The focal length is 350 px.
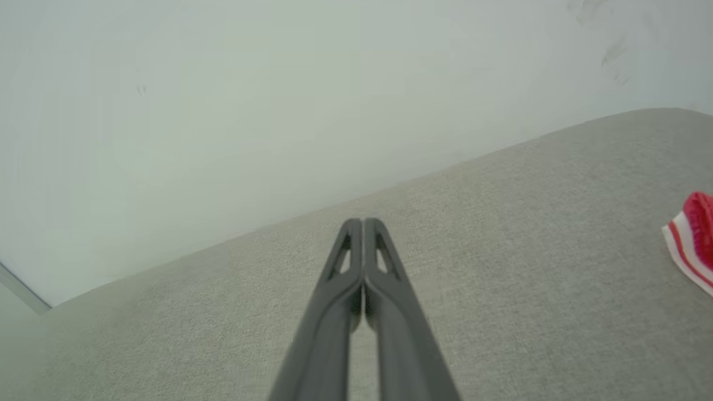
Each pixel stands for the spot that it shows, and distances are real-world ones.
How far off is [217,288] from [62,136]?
0.531 metres

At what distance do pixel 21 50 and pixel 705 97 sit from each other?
1170 mm

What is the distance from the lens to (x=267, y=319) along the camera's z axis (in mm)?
312

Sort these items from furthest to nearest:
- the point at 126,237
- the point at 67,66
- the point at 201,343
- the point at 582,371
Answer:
the point at 126,237
the point at 67,66
the point at 201,343
the point at 582,371

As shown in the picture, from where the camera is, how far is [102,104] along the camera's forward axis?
2.030ft

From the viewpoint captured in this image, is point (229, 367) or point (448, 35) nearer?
point (229, 367)

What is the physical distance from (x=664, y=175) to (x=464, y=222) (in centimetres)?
16.9

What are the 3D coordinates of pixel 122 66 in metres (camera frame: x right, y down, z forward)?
(-0.399, -0.229, 0.584)

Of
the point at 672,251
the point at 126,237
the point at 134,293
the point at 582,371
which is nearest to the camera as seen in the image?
the point at 582,371

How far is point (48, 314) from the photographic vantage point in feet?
2.001

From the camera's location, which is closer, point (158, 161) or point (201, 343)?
point (201, 343)

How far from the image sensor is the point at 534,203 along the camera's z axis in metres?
0.311

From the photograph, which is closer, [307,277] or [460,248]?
[460,248]

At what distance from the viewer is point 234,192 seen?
68.6cm

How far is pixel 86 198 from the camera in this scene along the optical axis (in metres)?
0.720

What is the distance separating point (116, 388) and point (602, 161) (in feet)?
1.688

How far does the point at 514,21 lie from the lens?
0.517 meters

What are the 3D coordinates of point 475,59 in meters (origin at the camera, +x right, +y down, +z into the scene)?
(0.188, -0.224, 0.545)

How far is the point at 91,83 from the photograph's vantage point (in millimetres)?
602

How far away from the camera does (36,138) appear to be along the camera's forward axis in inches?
26.00

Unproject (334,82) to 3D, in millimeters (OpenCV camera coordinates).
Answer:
(-37, -196, 575)

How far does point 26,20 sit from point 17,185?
359 millimetres

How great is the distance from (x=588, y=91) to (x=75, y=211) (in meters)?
1.031
